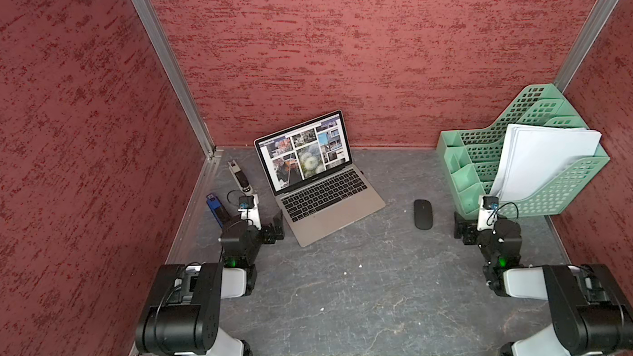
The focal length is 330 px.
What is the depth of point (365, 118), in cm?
117.2
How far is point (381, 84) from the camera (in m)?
1.05
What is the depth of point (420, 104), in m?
1.12
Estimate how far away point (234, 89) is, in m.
1.07
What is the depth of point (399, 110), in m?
1.13
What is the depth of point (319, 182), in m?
1.12
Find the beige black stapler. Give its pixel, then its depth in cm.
(242, 183), 106.4 cm
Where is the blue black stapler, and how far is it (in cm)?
(217, 208), 101.6 cm
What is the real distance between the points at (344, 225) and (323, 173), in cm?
21.4
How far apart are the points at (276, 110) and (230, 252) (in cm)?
57.4
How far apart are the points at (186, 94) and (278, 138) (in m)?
0.34
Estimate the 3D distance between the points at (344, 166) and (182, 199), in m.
0.56
